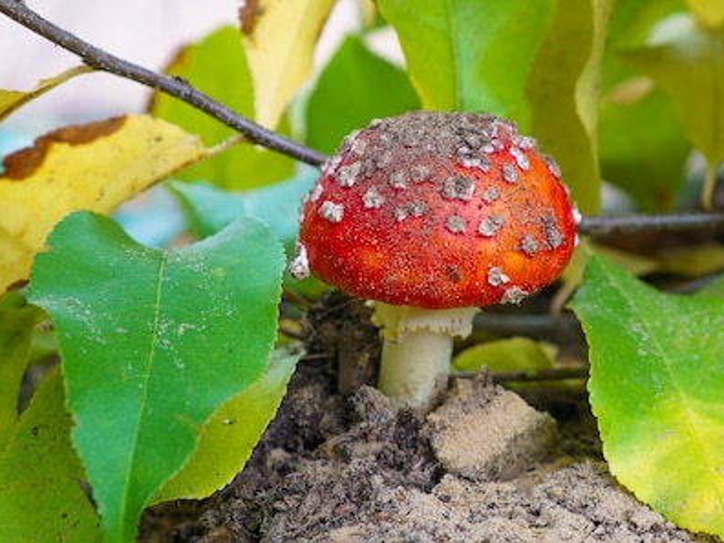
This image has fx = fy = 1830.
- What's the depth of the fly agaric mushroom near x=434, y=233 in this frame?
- 37.3 centimeters
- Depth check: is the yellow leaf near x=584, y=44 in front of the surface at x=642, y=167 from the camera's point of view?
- Yep
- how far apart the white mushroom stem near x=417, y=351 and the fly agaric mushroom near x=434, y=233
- 5.0 centimeters
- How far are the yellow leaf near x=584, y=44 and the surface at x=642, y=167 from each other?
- 13.0 centimeters
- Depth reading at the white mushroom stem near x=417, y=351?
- 41.4 centimeters
